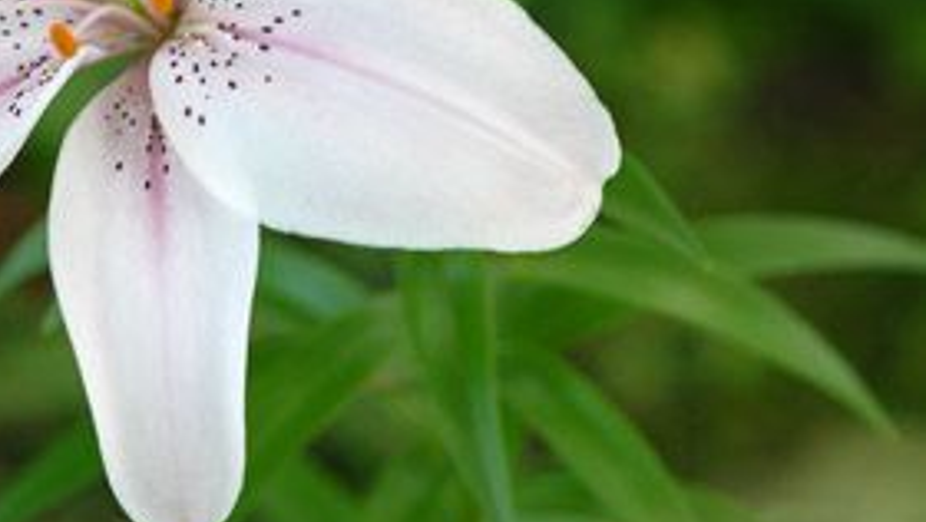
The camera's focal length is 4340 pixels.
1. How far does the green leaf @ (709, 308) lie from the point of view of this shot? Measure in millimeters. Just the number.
725
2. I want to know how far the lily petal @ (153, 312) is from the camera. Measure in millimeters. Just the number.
656
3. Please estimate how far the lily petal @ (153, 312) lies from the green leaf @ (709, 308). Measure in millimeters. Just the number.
114
